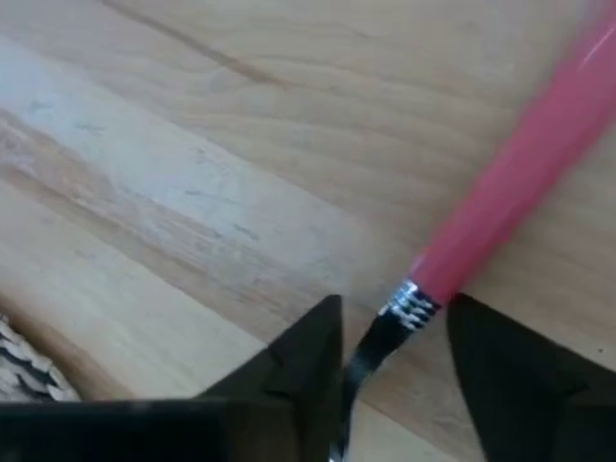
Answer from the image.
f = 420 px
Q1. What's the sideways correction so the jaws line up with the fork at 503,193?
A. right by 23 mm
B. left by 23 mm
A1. A.

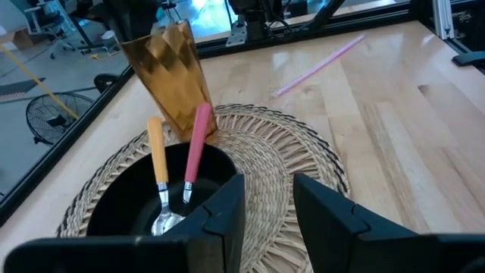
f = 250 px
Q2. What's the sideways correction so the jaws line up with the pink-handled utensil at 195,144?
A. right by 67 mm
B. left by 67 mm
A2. B.

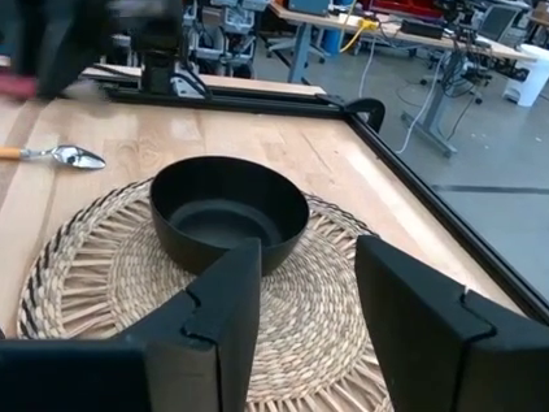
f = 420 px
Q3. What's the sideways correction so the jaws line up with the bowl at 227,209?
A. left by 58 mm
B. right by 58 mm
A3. A.

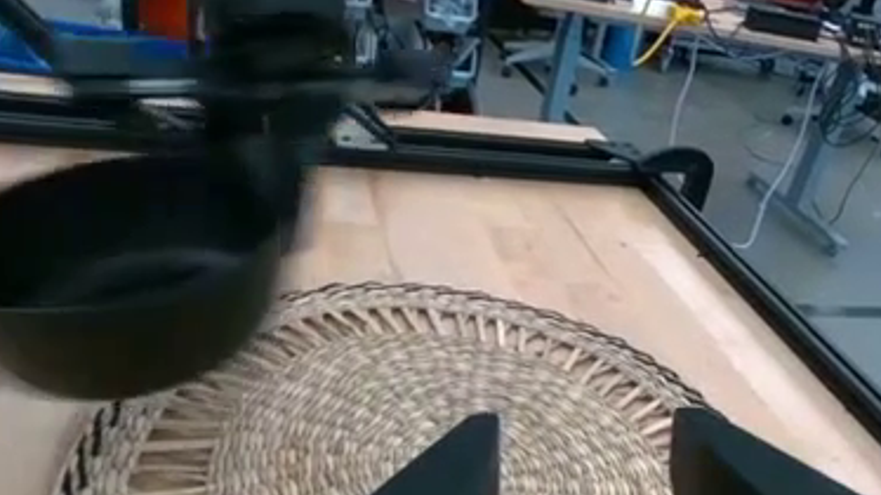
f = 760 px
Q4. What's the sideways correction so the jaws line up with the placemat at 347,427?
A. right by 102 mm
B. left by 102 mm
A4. B.

